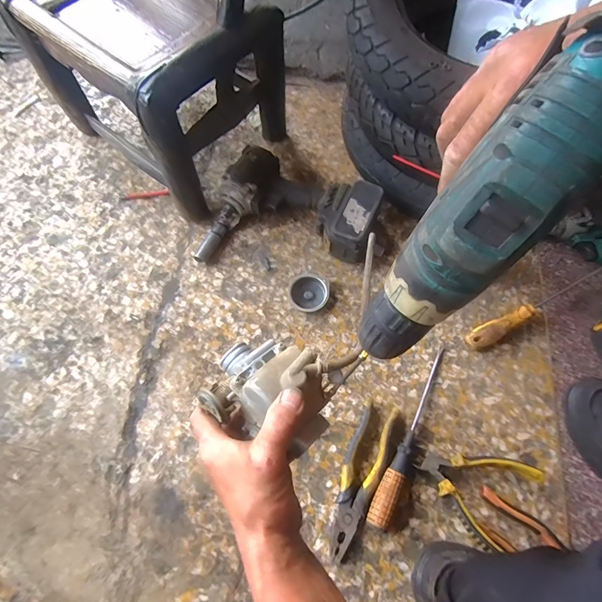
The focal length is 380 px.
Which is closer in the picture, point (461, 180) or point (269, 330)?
point (461, 180)

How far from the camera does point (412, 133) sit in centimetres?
50.5

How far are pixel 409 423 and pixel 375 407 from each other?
50 mm

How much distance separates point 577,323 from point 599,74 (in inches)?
21.01

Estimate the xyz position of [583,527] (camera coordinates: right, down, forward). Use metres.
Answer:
(0.348, 0.279, 0.462)

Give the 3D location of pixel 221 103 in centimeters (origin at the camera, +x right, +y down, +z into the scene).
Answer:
(-11.3, -28.2, 53.7)

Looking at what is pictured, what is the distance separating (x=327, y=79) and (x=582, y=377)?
0.683 m

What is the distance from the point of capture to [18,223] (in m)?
0.629

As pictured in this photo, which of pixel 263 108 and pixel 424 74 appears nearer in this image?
pixel 424 74

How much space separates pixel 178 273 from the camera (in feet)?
1.971

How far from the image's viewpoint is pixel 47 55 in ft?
1.843

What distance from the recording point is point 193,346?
55.6cm

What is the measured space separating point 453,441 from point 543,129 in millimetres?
454

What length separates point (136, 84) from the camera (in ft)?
1.449

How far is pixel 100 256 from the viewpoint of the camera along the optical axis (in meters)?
0.609

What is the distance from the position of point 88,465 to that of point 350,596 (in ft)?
1.207

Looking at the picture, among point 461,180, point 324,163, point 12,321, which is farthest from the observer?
point 324,163

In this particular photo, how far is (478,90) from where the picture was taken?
0.202m

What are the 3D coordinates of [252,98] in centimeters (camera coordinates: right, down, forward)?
(-7.5, -31.2, 57.7)

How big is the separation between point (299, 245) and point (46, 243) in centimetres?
41.5

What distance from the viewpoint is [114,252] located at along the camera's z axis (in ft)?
2.007

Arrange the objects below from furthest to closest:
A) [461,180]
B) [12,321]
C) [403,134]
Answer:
[12,321] > [403,134] > [461,180]
